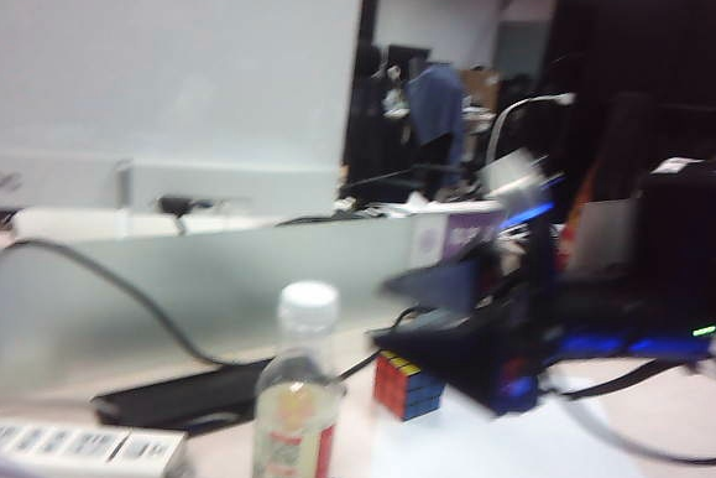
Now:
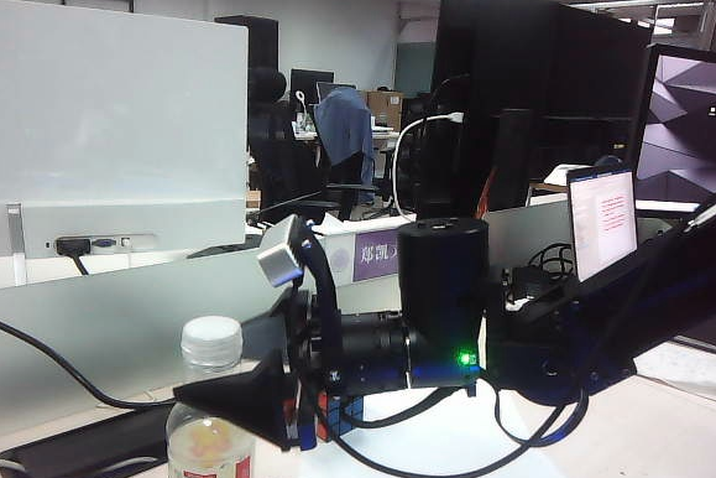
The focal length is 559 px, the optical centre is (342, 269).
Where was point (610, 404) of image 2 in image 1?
[712, 419]
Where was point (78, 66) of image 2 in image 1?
[191, 30]
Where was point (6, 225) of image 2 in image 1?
[115, 181]
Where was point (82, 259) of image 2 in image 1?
[182, 218]
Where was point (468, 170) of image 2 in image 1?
[571, 156]
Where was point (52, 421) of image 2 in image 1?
[145, 370]
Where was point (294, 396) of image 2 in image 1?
moved
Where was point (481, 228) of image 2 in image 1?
moved
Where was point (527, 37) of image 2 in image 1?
[652, 17]
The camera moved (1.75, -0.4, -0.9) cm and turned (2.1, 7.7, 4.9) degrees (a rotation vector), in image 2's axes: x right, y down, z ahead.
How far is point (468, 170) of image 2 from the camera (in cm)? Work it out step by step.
Match in image 1: (571, 156)
Lens distortion: small
Corrected for the turn = (571, 156) rotated by (-2.1, -7.7, -4.9) degrees = (477, 166)
Disparity in x = 477 - 468 = 9 px, too small to triangulate
Depth by eye ≈ 124.0 cm
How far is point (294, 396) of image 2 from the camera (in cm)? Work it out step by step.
Match in image 1: it moved, so can't triangulate
Depth by eye ≈ 35.9 cm
